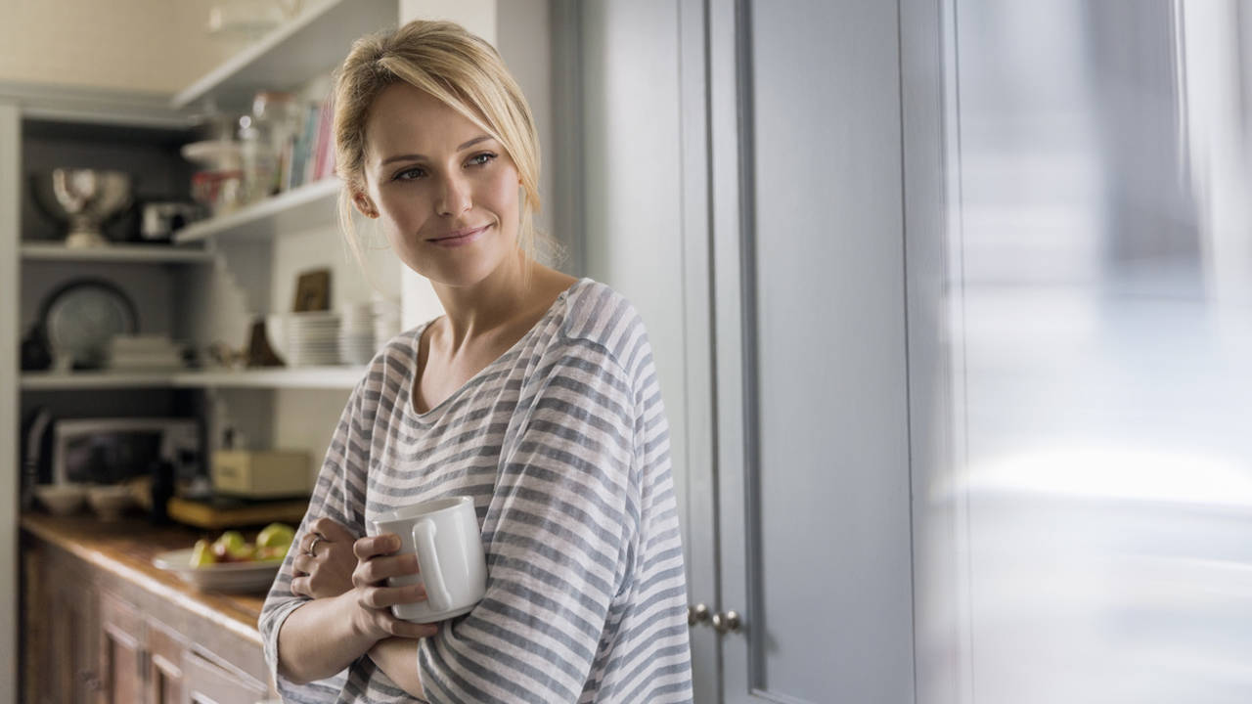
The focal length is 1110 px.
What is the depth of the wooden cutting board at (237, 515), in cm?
274.8
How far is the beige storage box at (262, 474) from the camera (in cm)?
280.3
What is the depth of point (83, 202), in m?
3.314
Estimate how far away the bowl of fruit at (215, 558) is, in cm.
216.6
